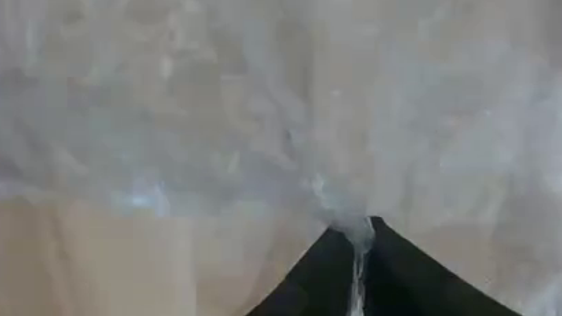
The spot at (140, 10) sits 11.4 cm from the camera.
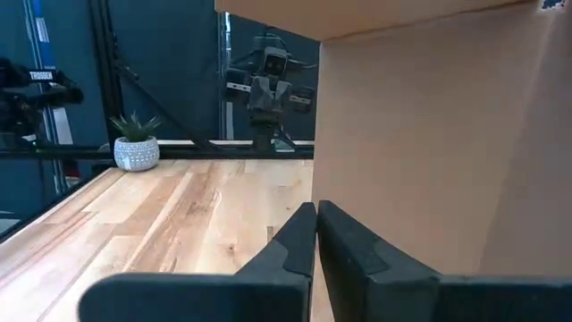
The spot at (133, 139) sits 65.5 cm from the camera.
